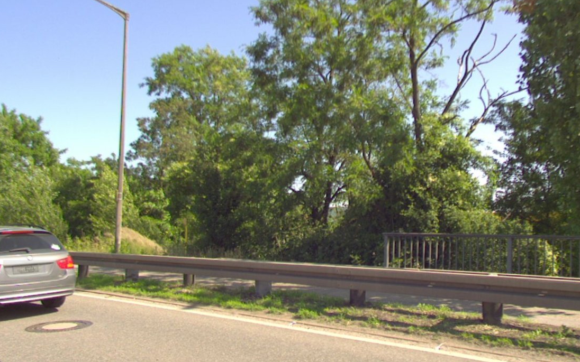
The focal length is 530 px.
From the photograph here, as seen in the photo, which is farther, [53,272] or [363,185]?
[363,185]

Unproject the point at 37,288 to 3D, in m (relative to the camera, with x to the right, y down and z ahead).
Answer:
(-3.27, 1.36, 6.92)

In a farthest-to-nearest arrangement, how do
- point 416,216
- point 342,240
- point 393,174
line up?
point 342,240 → point 393,174 → point 416,216

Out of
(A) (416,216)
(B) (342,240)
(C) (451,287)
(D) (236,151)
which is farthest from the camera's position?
(D) (236,151)

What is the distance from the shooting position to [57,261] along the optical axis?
708 cm

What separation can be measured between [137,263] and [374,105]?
5.61m

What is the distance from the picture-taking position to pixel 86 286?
24.2ft

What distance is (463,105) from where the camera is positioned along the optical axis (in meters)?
12.7

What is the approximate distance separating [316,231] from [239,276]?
5013 millimetres

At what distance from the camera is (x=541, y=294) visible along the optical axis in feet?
17.6

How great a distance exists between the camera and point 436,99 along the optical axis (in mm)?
12458

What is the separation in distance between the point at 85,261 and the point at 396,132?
5.64 metres

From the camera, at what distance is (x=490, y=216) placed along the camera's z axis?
1152 cm

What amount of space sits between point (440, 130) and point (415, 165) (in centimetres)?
87

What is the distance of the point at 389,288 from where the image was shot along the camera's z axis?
6689 mm

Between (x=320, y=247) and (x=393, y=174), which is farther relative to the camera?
(x=320, y=247)

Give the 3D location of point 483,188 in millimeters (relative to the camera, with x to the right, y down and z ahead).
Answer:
(4164, 165, 11151)

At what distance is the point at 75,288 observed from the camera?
726 cm

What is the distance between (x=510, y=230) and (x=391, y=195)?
10.2 ft

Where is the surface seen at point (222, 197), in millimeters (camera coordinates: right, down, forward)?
(-1841, 464, 14615)

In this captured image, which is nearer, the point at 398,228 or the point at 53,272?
the point at 53,272

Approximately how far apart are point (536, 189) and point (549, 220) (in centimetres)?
99

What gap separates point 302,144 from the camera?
14.0m
